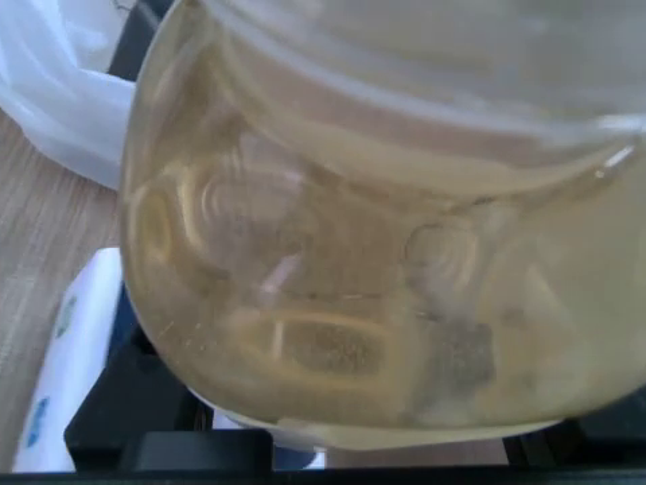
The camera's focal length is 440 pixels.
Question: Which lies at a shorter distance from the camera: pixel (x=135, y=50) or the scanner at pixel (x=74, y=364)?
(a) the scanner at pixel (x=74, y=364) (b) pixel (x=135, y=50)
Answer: (a) the scanner at pixel (x=74, y=364)

